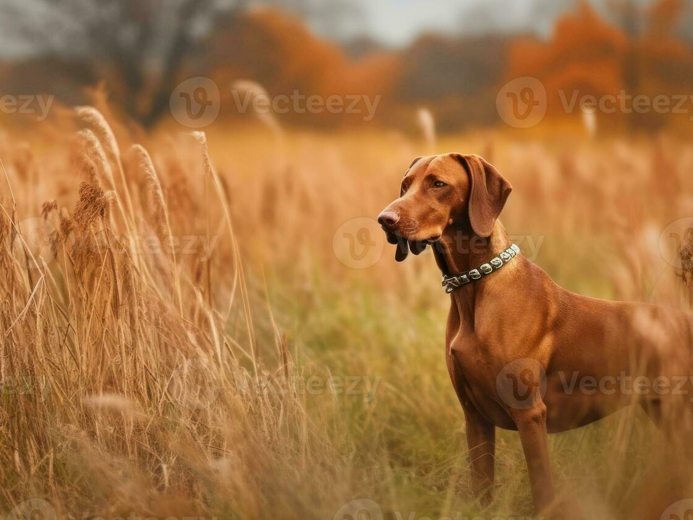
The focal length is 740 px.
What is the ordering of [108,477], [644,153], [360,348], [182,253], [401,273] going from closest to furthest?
[108,477], [182,253], [360,348], [401,273], [644,153]

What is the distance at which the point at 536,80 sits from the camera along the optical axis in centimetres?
1059

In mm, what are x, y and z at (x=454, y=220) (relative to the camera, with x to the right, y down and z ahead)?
(436, -161, 3001)

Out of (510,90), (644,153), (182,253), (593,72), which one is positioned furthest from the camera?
(593,72)

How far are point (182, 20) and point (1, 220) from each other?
19546 millimetres

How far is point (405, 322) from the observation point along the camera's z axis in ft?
17.7

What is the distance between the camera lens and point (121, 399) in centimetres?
284

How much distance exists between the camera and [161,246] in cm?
382

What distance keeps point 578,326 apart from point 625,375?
0.26 meters

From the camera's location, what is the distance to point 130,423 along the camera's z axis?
308 cm

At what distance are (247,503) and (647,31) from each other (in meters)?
17.2

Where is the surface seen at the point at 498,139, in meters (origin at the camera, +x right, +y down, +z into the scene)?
(3.11, -2.47, 15.17)

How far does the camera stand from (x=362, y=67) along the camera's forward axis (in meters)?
19.2

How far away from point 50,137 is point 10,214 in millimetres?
1574

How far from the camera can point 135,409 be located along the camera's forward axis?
3.16 meters

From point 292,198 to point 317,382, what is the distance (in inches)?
131

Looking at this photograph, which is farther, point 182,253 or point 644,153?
point 644,153

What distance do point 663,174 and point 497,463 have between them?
5119 mm

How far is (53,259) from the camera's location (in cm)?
358

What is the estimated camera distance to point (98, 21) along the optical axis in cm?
2018

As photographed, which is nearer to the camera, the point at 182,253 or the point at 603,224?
the point at 182,253

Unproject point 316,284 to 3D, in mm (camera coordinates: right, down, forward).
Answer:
(-249, 207, 6088)

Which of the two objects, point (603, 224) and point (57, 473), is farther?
point (603, 224)
